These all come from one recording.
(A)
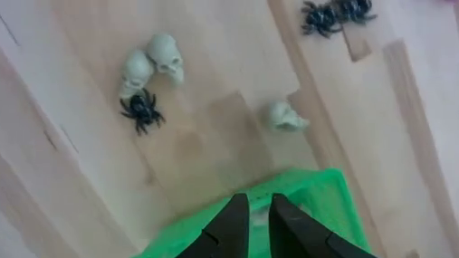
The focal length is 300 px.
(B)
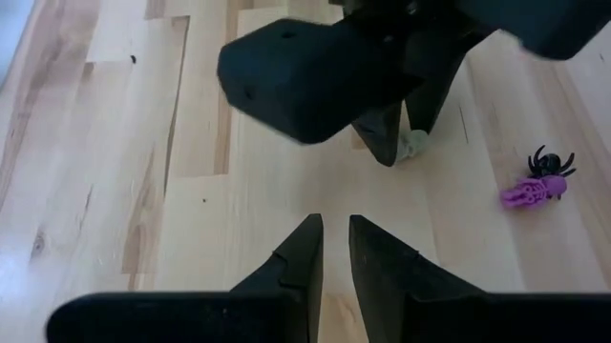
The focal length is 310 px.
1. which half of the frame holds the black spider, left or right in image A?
Left
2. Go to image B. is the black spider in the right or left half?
Right
